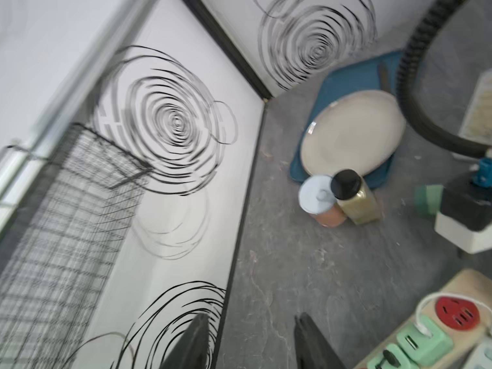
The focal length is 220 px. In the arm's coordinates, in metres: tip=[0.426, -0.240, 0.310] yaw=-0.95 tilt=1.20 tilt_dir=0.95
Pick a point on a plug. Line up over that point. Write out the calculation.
Plug: pixel (425, 349)
Spot straight below the gripper: (387, 342)
Offset right in the picture ≈ 0.033 m
Offset up in the picture ≈ -0.007 m
Picture right, in the arm's axes = (cos(yaw), sin(yaw)) = (cos(-0.95), sin(-0.95)) = (0.582, -0.813)
Picture up, in the arm's axes = (-sin(yaw), cos(yaw)) = (0.813, 0.582)
Move = offset right × picture right + offset up × picture up = 0.033 × (0.582, -0.813) + (-0.007) × (0.813, 0.582) = (0.014, -0.031) m
New position = tip + move = (0.426, -0.240) + (0.014, -0.031) = (0.440, -0.271) m
Length of the move = √(0.014² + (-0.031)²) = 0.034 m
Already lined up (within 0.02 m)? 0.034 ≥ 0.02, so no
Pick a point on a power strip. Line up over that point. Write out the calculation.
Power strip: pixel (470, 284)
Spot straight below the gripper: (387, 342)
Offset right in the picture ≈ 0.092 m
Offset up in the picture ≈ 0.051 m
Picture right, in the arm's axes = (cos(yaw), sin(yaw)) = (cos(-0.95), sin(-0.95)) = (0.582, -0.813)
Picture up, in the arm's axes = (-sin(yaw), cos(yaw)) = (0.813, 0.582)
Move = offset right × picture right + offset up × picture up = 0.092 × (0.582, -0.813) + 0.051 × (0.813, 0.582) = (0.095, -0.045) m
New position = tip + move = (0.426, -0.240) + (0.095, -0.045) = (0.521, -0.285) m
Length of the move = √(0.095² + (-0.045)²) = 0.105 m
Already lined up (within 0.02 m)? 0.105 ≥ 0.02, so no
